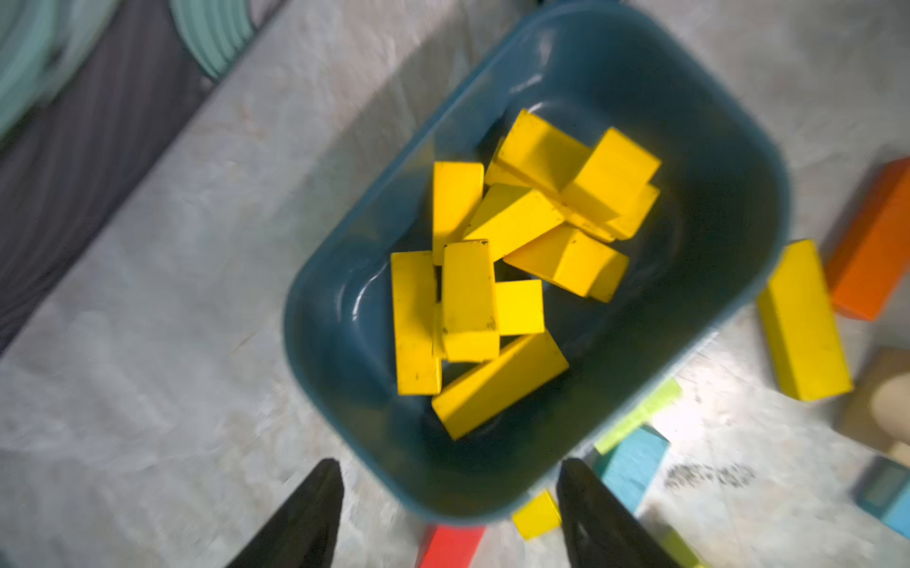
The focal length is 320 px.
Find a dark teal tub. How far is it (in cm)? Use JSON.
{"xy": [589, 66], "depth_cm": 17.9}
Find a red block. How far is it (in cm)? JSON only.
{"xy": [450, 545], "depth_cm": 20.6}
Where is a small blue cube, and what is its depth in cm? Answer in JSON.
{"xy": [627, 468], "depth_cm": 20.8}
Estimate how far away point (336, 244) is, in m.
0.169
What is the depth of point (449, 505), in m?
0.175
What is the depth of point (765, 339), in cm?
20.8
